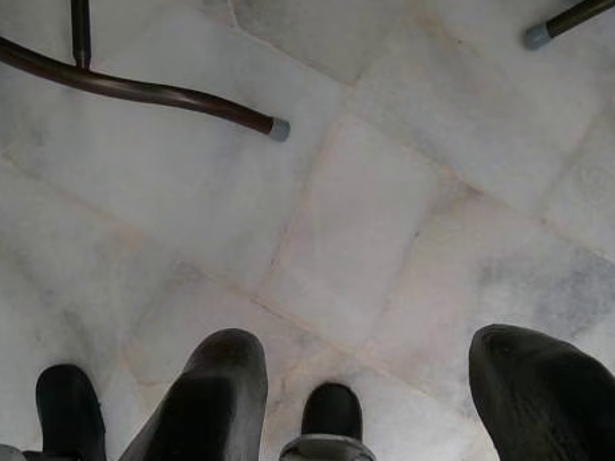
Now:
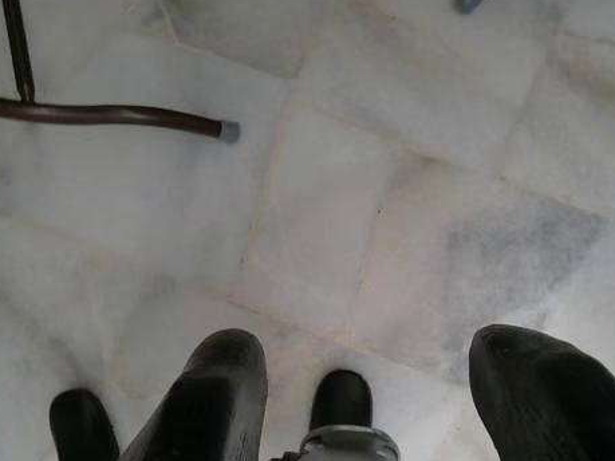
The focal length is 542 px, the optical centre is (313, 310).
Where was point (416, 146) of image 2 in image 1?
[463, 175]
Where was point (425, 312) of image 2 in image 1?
[447, 342]
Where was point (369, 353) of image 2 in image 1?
[386, 373]
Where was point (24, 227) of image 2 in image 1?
[52, 192]
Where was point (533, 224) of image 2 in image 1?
[566, 271]
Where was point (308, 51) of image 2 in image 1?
[370, 61]
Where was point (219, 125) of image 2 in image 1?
[269, 121]
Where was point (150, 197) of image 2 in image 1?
[187, 183]
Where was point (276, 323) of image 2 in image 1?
[298, 330]
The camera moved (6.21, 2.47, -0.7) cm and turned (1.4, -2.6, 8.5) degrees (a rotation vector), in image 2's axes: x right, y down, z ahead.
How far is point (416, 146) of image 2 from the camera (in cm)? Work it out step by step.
In image 1: (463, 175)
Lens distortion: small
Corrected for the turn = (463, 175) rotated by (-1.4, 2.6, -8.5) degrees = (468, 165)
Parallax in x = 468 − 416 = 52 px
Pixels from centre = 468 − 313 = 155 px
Depth = (focal length × move right − pixels from centre × move ahead) / parallax = (542 × 6.21 − 155 × (-0.7)) / 52 = (3365.82 − (-108.5)) / 52 = 3474.32 / 52 = 66.8 cm
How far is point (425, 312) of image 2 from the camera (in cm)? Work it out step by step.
In image 1: (447, 342)
Lens distortion: small
Corrected for the turn = (447, 342) rotated by (-1.4, 2.6, -8.5) degrees = (478, 333)
Parallax in x = 478 − 425 = 53 px
Pixels from centre = 478 − 313 = 165 px
Depth = (focal length × move right − pixels from centre × move ahead) / parallax = (542 × 6.21 − 165 × (-0.7)) / 53 = (3365.82 − (-115.5)) / 53 = 3481.32 / 53 = 65.7 cm
